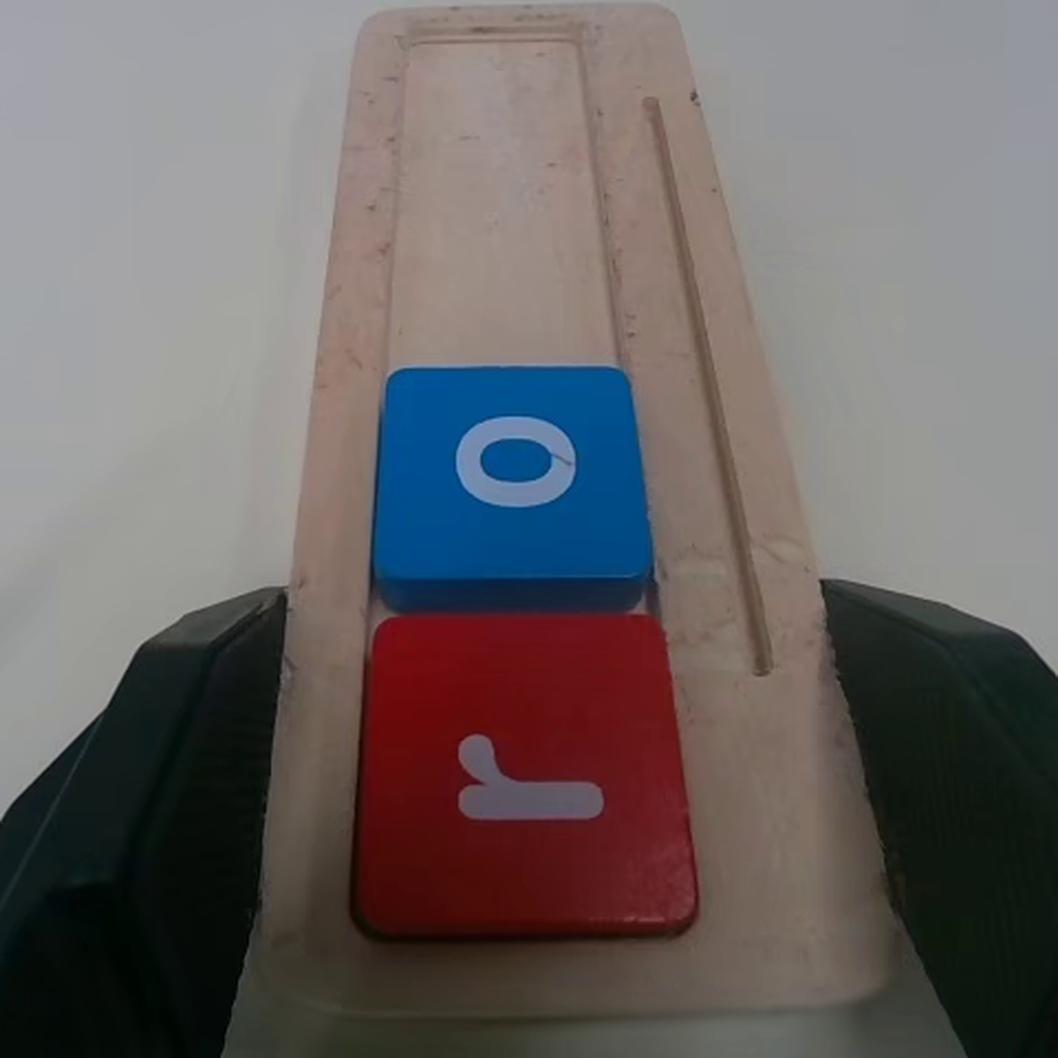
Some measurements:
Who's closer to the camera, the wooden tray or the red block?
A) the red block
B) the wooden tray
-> A
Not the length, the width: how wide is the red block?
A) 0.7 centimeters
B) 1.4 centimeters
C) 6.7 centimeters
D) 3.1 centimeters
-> D
